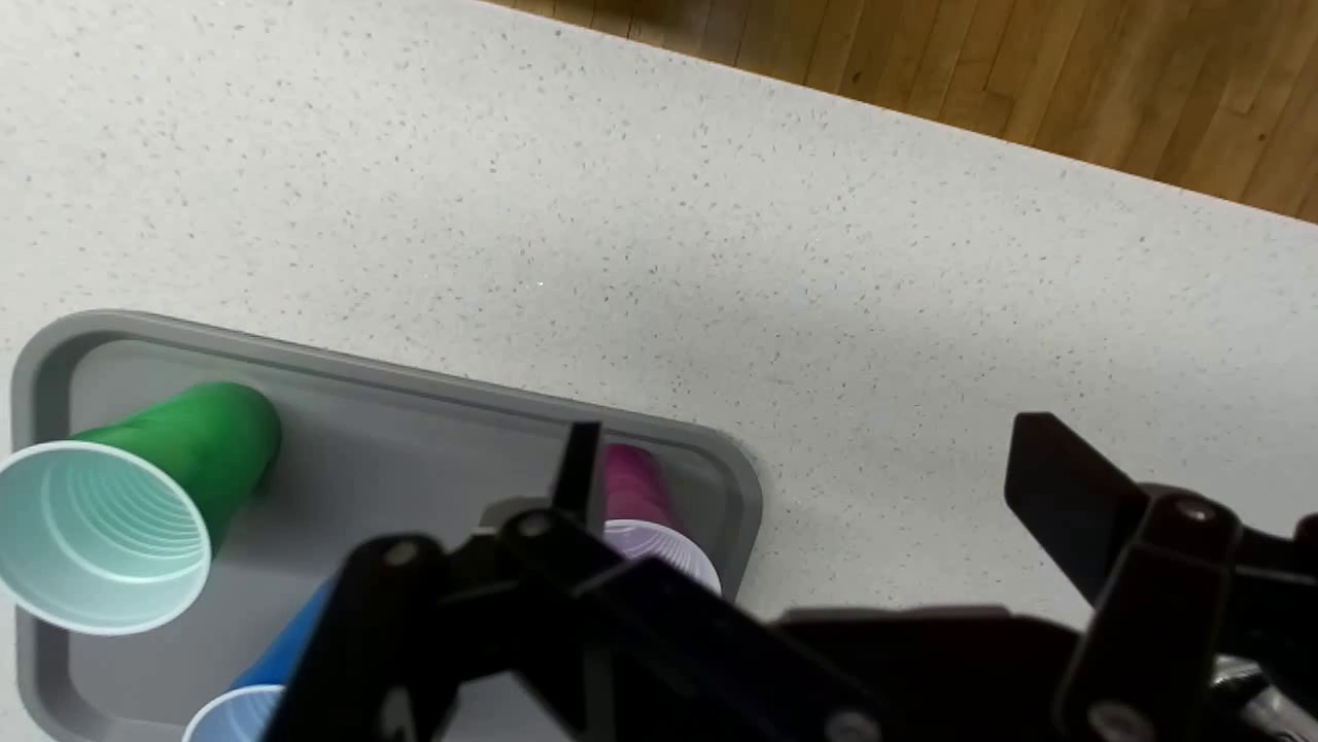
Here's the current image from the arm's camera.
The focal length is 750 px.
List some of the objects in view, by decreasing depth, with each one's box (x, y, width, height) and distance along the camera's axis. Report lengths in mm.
gray tray: [11, 311, 750, 431], 436 mm
green plastic cup: [0, 383, 280, 253], 364 mm

